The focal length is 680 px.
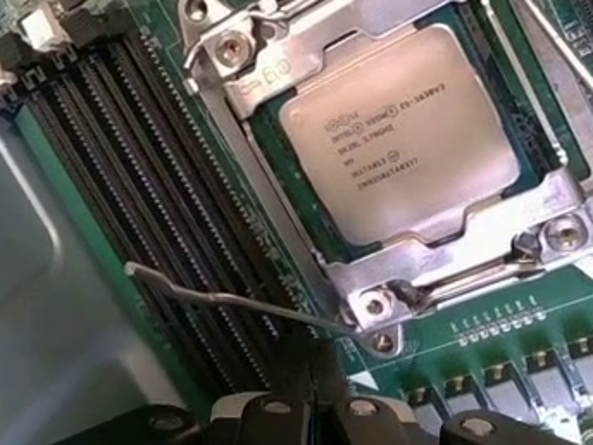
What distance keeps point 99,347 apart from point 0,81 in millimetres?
75

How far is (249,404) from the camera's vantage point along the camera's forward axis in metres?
0.116

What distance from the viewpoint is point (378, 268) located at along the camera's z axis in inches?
6.48

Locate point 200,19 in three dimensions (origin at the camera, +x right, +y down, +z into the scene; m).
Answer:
(-0.023, -0.049, 0.159)

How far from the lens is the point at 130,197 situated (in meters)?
0.177

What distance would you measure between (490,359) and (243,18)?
103 mm

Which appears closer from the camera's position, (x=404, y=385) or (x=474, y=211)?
(x=474, y=211)

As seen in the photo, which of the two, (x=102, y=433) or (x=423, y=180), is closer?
(x=102, y=433)

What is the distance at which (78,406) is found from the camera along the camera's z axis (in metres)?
0.172

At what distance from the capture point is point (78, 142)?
6.93 inches

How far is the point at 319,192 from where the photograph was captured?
0.523ft

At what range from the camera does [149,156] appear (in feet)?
0.557

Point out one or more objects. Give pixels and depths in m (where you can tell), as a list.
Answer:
- wire lever [218, 300]
- cpu [400, 154]: 0.152 m

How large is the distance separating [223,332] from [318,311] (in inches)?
1.07

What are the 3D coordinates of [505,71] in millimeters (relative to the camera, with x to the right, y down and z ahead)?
(44, -32, 145)

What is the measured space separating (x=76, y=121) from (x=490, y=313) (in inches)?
4.54

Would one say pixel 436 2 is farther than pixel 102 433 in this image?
Yes

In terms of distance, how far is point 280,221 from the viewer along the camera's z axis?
0.560 feet
